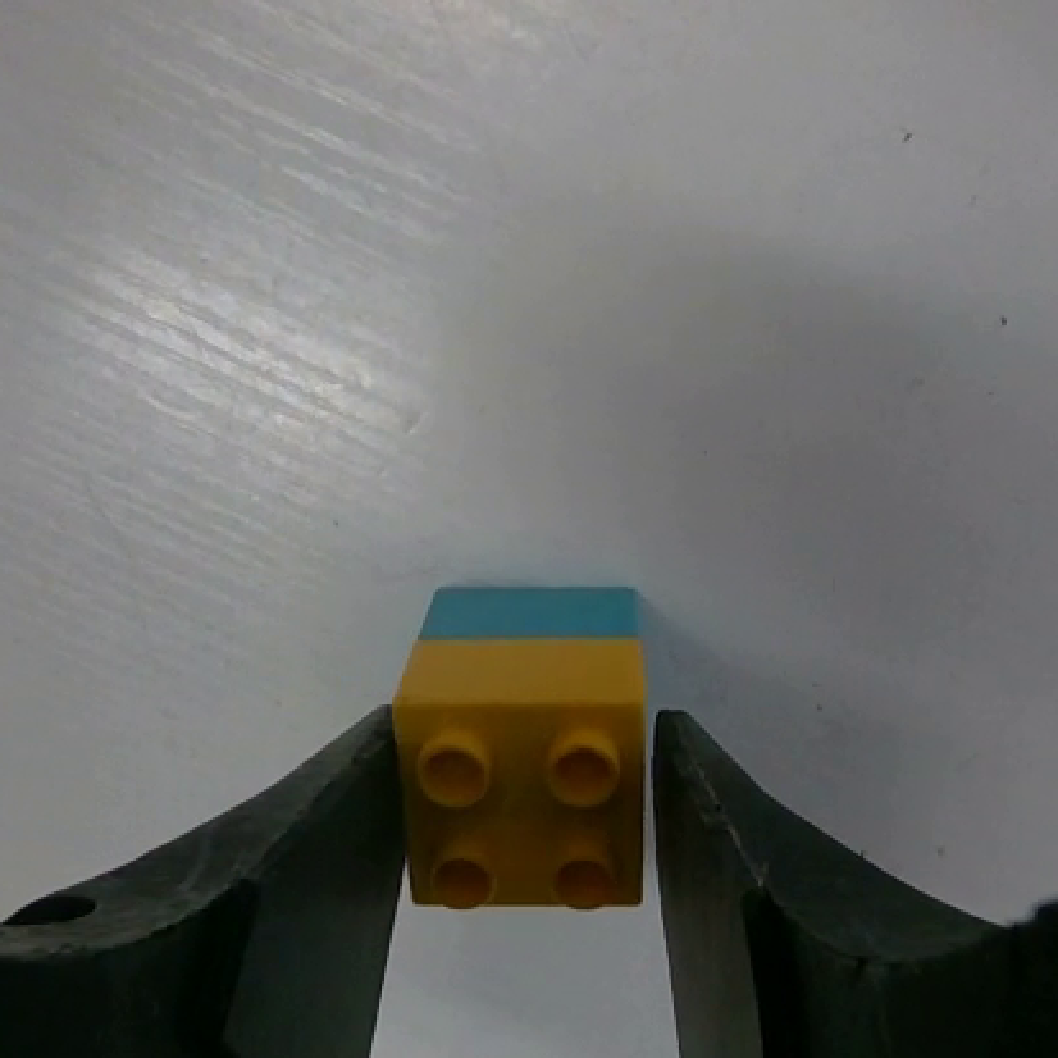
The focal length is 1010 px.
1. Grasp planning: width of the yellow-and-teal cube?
1.3 inches wide.
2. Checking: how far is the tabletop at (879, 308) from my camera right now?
The tabletop sits about 5.5 inches away.
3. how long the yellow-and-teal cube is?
Around 1.9 inches long.
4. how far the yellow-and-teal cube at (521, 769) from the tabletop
Straight line: 3.2 inches.
